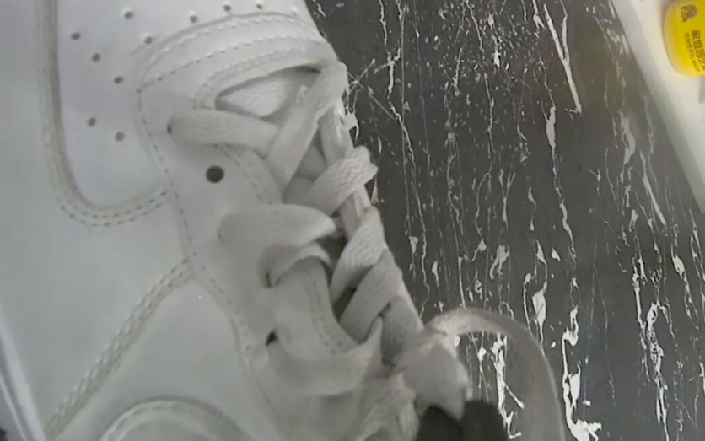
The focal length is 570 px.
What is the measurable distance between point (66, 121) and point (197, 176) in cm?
3.1

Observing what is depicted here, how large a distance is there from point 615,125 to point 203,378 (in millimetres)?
390

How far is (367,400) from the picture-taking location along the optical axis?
0.422 feet

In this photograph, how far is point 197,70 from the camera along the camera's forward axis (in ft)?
0.466

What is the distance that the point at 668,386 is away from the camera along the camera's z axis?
18.07 inches

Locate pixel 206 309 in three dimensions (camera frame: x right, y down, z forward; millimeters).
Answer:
(-30, 17, 139)

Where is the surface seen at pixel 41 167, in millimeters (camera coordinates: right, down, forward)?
(-67, -13, 142)

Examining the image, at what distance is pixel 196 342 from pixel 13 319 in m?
0.042

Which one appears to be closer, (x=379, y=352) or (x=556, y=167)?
(x=379, y=352)

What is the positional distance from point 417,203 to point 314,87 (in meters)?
0.139

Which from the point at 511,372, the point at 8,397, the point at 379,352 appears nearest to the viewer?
the point at 379,352

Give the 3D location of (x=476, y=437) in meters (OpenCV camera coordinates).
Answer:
(0.019, 0.029, 0.086)

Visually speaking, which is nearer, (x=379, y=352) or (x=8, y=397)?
(x=379, y=352)

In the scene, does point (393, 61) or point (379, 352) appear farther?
point (393, 61)

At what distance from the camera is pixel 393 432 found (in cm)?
12.6

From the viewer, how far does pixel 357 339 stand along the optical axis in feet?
0.441

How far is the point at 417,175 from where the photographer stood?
27.8 centimetres

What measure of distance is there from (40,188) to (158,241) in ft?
0.091

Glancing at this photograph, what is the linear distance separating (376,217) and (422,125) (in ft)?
0.487

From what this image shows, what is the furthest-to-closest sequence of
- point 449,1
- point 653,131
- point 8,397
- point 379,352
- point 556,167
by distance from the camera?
1. point 653,131
2. point 556,167
3. point 449,1
4. point 8,397
5. point 379,352

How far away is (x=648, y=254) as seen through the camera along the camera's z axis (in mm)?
451

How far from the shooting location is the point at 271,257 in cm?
13.6

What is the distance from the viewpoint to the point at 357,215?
14.0cm
